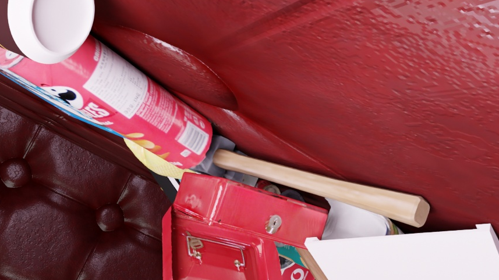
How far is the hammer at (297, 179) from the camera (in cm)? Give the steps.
Edge pixels: (205, 153), (429, 212)
Real size across the view ≈ 26.4 cm
Size in the image = √((429 - 205)² + (212 - 153)²) = 232 px
Focal length ≈ 530 px
Distance = focal length × real size / size in the image = 530 × 26.4 / 232 = 60.3 cm
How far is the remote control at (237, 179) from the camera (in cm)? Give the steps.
Edge pixels: (224, 175), (256, 184)
Real size across the view ≈ 4.9 cm
Size in the image = √((256 - 224)² + (184 - 175)²) = 33 px
Distance = focal length × real size / size in the image = 530 × 4.9 / 33 = 78.7 cm
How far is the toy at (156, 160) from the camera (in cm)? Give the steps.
Edge pixels: (124, 138), (193, 172)
Real size across the view ≈ 11.8 cm
Size in the image = √((193 - 124)² + (172 - 138)²) = 77 px
Distance = focal length × real size / size in the image = 530 × 11.8 / 77 = 81.2 cm
